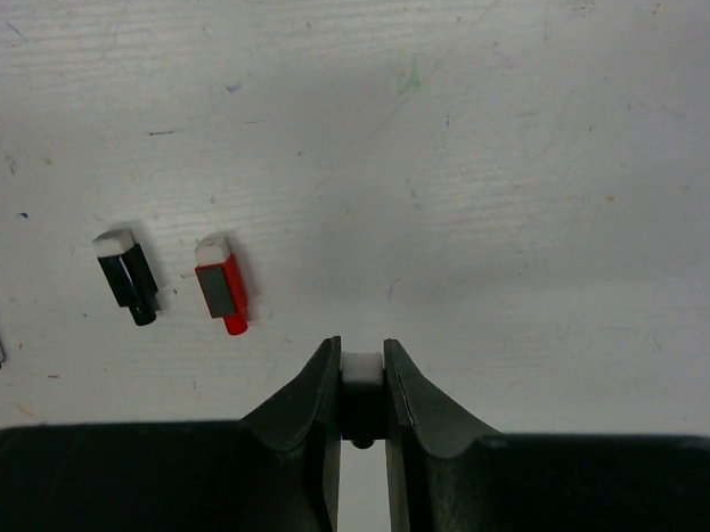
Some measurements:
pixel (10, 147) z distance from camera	6.8 inches
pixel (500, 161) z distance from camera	6.4 inches
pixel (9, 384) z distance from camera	8.7 inches
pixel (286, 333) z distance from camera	7.8 inches
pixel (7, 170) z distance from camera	6.9 inches
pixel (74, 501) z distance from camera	1.2 inches
